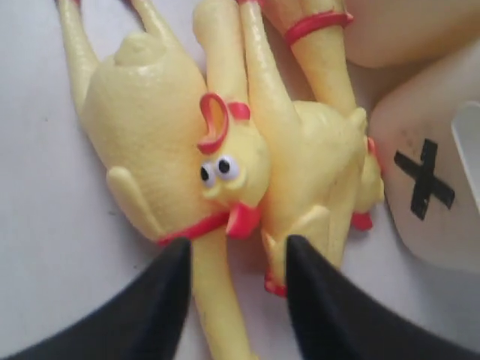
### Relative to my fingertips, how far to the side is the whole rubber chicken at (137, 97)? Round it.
Left by 0.05 m.

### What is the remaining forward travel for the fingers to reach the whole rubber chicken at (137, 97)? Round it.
Approximately 0.10 m.

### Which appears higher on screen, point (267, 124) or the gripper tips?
Point (267, 124).

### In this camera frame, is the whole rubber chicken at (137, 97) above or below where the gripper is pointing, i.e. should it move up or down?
Up.

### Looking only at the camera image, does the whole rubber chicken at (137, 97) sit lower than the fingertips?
No.

